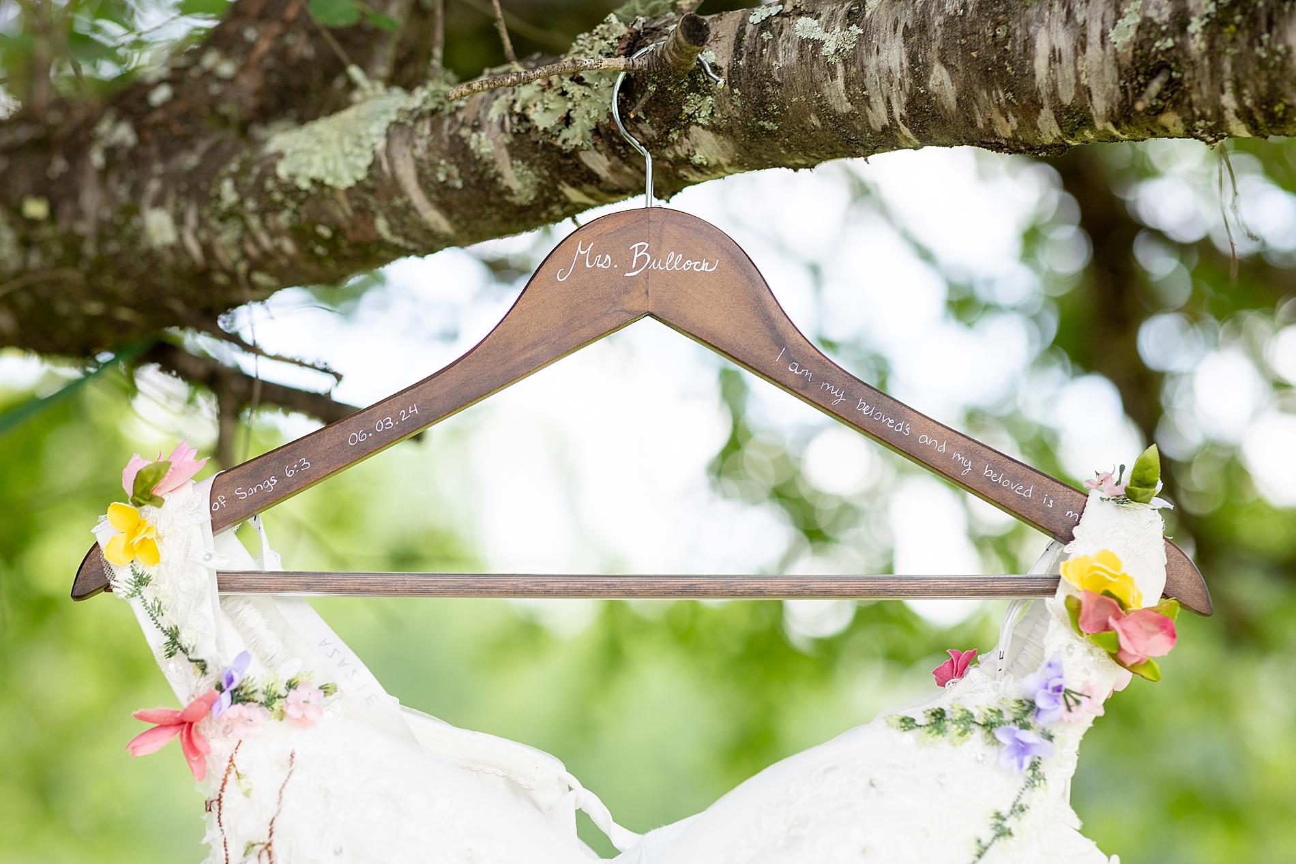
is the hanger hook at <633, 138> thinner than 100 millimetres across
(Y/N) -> Y
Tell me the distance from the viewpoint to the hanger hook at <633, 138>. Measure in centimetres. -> About 46.3 centimetres from the camera.
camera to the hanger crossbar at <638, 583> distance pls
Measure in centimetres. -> It's about 40.6 centimetres away.
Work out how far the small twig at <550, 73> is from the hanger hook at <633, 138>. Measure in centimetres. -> About 5.5 centimetres.
